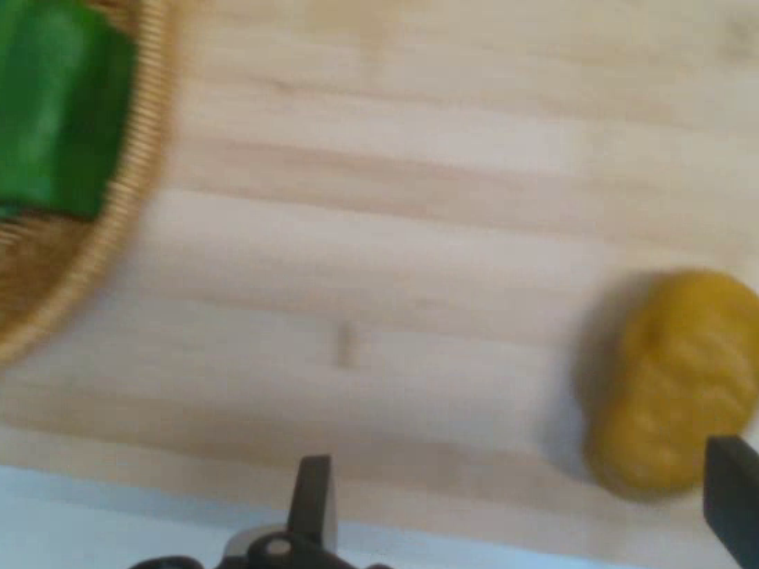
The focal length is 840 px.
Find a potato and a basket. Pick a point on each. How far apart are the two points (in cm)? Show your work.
Potato: pixel (682, 382), depth ~ 29.5 cm
Basket: pixel (43, 303), depth ~ 34.3 cm
Gap in the image plane ~ 24.3 cm
Depth gap = 34.3 - 29.5 = 4.8 cm
Total distance = sqrt(gap in the image plane**2 + depth gap**2) = sqrt(24.3**2 + 4.8**2) = 24.8 cm
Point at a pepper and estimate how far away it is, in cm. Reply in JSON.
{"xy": [29, 112], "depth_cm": 30.5}
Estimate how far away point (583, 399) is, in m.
0.352
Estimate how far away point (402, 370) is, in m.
0.362
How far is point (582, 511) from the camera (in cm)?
35.8
